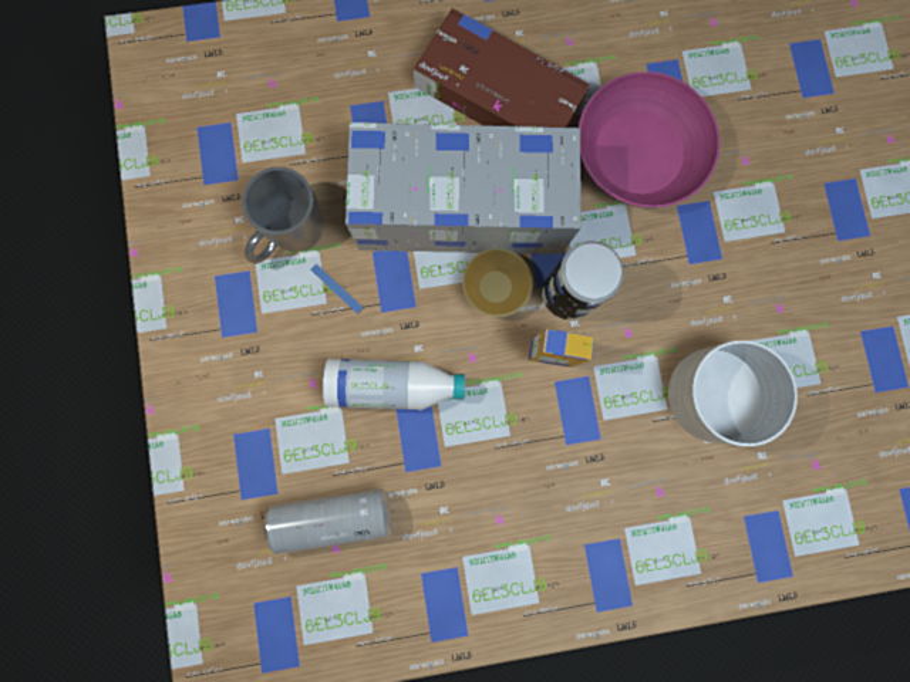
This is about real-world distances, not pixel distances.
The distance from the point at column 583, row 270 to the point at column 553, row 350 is 8.8 centimeters.
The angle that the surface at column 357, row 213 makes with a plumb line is 90 deg.
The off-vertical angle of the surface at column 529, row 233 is 1 deg.
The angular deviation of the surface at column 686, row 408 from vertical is 0 deg.
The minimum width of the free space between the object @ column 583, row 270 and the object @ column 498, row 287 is 1.6 centimeters.
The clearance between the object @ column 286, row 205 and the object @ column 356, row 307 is 2.1 centimeters.
